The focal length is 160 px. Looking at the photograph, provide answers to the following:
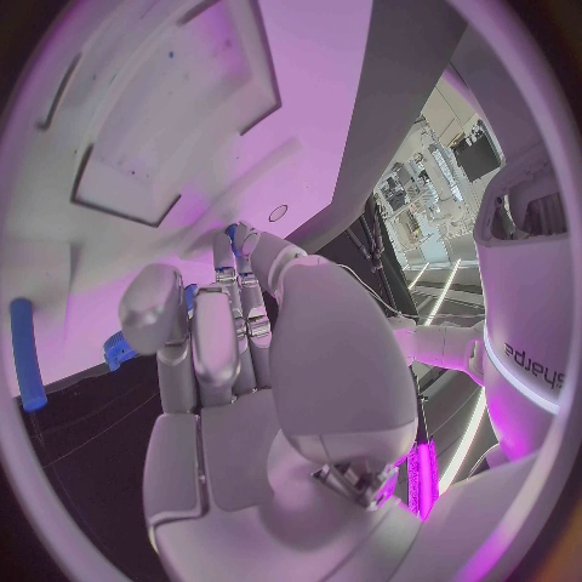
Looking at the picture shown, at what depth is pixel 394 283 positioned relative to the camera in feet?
4.208

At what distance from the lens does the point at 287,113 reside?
68 mm

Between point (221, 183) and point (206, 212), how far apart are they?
0.068 feet

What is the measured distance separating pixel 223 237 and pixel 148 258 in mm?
60

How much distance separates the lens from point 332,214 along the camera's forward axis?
0.310 metres

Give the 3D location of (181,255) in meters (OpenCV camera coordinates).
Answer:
(-0.083, -0.022, 0.113)

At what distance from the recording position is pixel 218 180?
8.0cm

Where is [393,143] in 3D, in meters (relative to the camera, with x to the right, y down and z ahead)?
(0.156, -0.171, 0.169)

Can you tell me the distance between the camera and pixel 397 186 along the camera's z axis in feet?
9.027

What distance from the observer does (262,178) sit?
103 mm

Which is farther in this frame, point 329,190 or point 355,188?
point 355,188

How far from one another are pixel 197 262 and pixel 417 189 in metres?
3.846

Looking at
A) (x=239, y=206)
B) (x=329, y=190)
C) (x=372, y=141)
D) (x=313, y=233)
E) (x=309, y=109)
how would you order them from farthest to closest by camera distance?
1. (x=313, y=233)
2. (x=329, y=190)
3. (x=372, y=141)
4. (x=239, y=206)
5. (x=309, y=109)

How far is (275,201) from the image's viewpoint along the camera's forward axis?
141mm

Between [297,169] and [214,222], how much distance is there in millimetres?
74

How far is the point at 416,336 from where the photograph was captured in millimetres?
358

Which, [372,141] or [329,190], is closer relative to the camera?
[372,141]

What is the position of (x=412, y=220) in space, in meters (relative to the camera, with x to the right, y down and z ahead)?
(2.873, -1.272, 2.887)

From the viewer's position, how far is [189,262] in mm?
130

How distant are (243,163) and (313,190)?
0.110 meters

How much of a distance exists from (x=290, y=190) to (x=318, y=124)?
59 mm

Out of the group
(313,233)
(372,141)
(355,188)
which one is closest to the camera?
(372,141)

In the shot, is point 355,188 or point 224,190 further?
point 355,188
